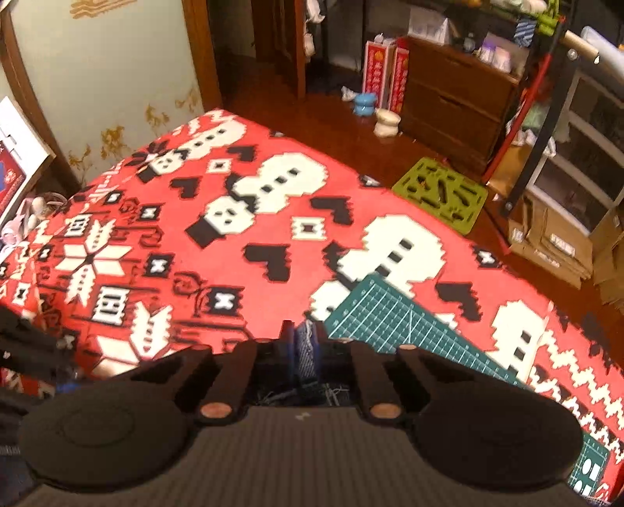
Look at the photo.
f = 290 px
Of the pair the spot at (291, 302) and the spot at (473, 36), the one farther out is the spot at (473, 36).
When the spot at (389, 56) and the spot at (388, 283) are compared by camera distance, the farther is the spot at (389, 56).
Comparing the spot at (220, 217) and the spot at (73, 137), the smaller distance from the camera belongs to the spot at (220, 217).
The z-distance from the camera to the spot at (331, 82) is 60.9 in.
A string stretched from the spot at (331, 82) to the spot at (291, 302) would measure 69.1 in.
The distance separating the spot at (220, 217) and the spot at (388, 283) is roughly 5.9 in.
